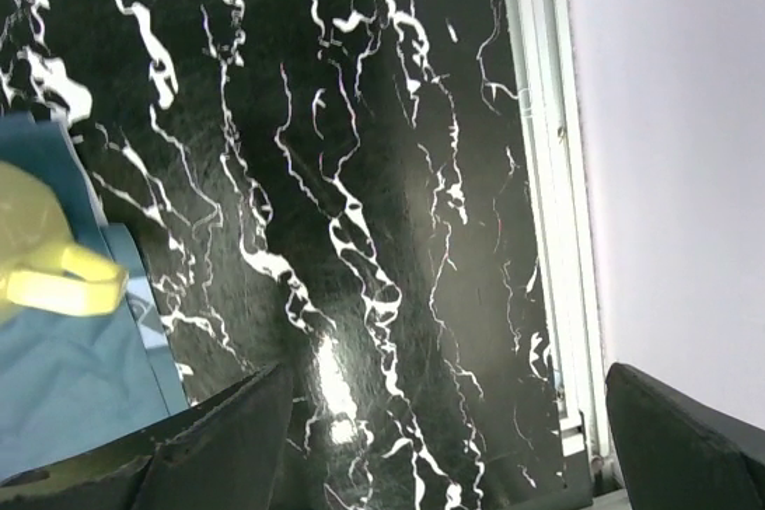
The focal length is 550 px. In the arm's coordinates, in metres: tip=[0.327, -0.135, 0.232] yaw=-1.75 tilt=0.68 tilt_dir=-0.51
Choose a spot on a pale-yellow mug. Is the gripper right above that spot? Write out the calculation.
Pale-yellow mug: pixel (51, 273)
Going straight down, the gripper lands at: (366, 258)
Gap right in the picture ≈ -0.143 m
Gap up in the picture ≈ 0.014 m, ignoring height (the point only appears below the landing spot because of the viewpoint)
Picture right, in the arm's axes = (cos(yaw), sin(yaw)) = (cos(-1.75), sin(-1.75)) = (-0.178, -0.984)
Picture up, in the arm's axes = (-sin(yaw), cos(yaw)) = (0.984, -0.178)
Move = gap right × picture right + gap up × picture up = -0.143 × (-0.178, -0.984) + 0.014 × (0.984, -0.178) = (0.039, 0.138) m
Goal = tip + move = (0.327, -0.135) + (0.039, 0.138) = (0.366, 0.003) m
Distance to move = √(0.039² + 0.138²) = 0.143 m
Lined up (within 0.02 m)? 0.143 ≥ 0.02, so no
